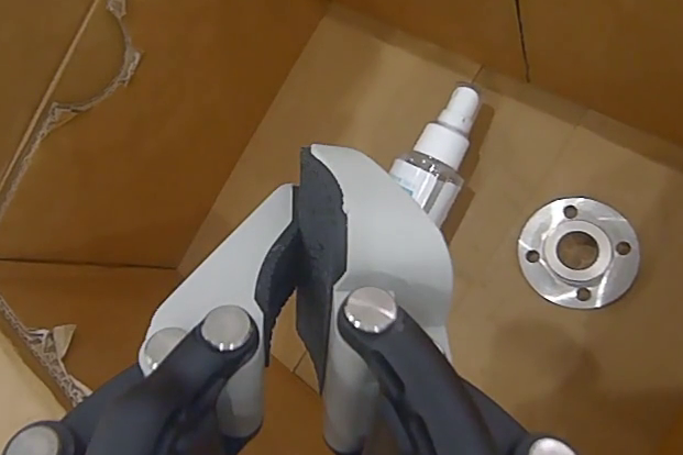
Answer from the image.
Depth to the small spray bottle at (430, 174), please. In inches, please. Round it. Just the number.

11

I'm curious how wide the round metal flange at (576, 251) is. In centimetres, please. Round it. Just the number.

6

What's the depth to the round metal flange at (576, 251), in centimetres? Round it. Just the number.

27

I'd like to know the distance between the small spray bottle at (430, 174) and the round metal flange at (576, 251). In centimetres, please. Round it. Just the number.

9

